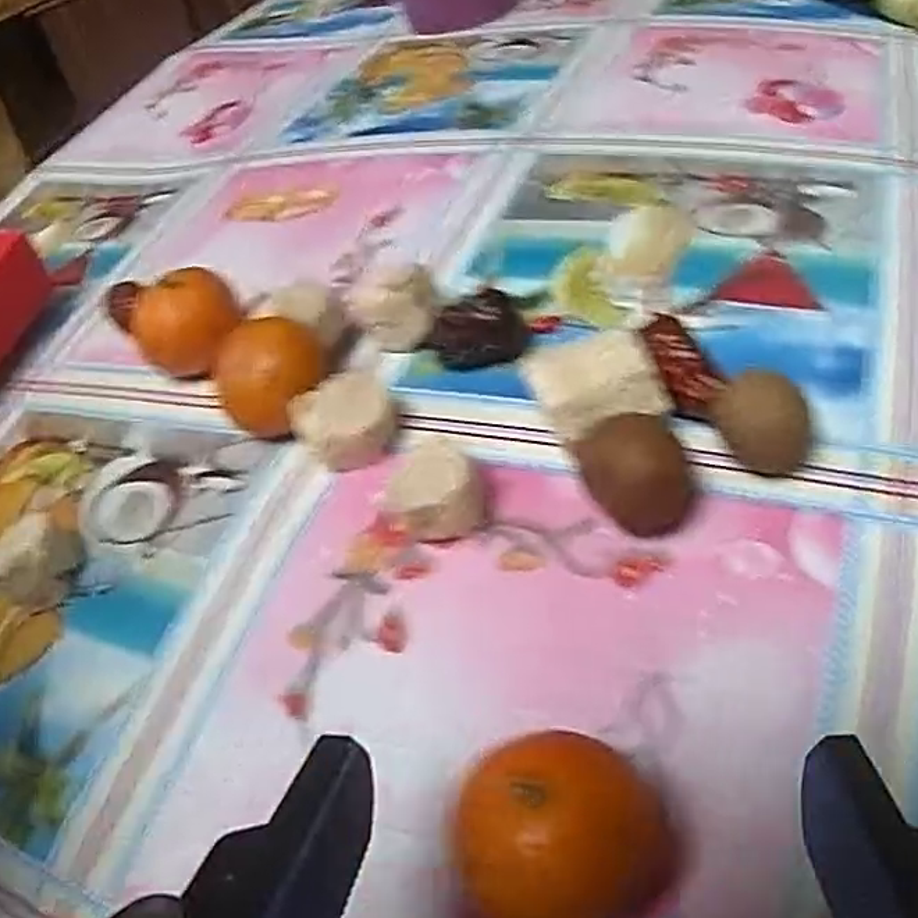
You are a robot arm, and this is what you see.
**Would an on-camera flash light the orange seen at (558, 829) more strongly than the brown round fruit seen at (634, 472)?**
yes

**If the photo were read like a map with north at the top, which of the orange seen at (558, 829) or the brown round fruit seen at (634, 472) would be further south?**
the orange

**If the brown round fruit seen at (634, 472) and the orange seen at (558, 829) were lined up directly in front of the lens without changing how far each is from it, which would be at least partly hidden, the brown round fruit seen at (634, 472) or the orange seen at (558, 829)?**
the brown round fruit

